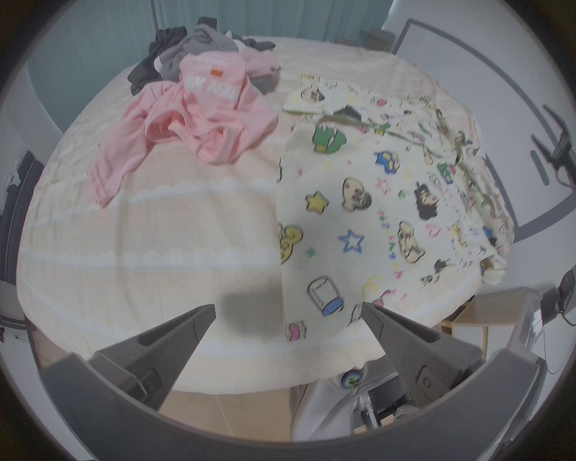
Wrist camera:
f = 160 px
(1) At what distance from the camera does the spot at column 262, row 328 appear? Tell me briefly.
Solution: 115 mm or so.
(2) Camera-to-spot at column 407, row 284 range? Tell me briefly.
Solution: Somewhere near 139 mm.
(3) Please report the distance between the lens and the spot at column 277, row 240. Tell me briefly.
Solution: 139 mm, roughly.
